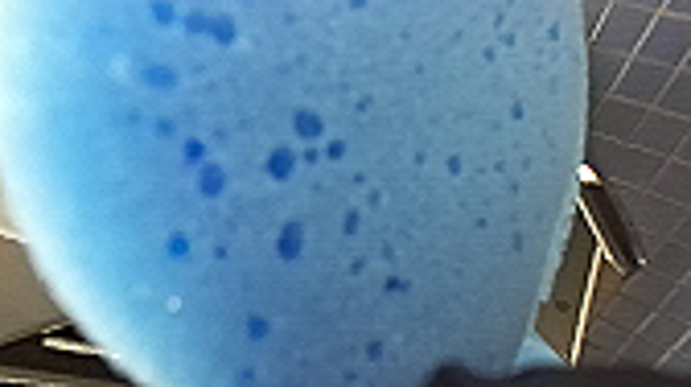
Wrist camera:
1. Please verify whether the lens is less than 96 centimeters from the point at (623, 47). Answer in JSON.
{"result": true}
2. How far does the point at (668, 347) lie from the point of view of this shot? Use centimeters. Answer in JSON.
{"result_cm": 55.2}
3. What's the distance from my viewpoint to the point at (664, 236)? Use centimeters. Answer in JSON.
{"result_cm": 50.4}
